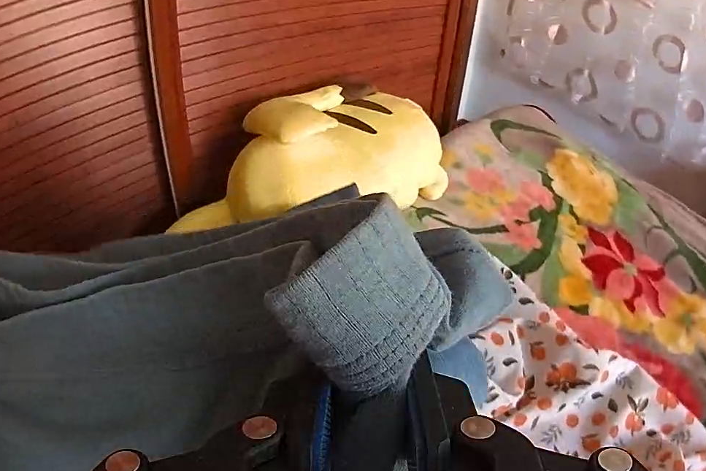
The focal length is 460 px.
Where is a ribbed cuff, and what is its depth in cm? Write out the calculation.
Pixel: (370, 306)
Opposite edges: (323, 254), (424, 351)
Apparent size = sqrt((424 - 323)**2 + (351 - 254)**2) = 140 px
Actual size ~ 3.1 cm
Depth = focal length * actual size / apparent size = 460 * 3.1 / 140 = 10.2 cm
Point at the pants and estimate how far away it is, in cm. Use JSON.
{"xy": [136, 336], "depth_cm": 13.1}
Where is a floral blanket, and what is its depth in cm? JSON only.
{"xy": [662, 284], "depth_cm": 67.1}
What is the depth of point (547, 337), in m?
0.501
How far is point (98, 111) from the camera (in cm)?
52.8
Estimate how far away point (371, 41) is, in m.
0.790
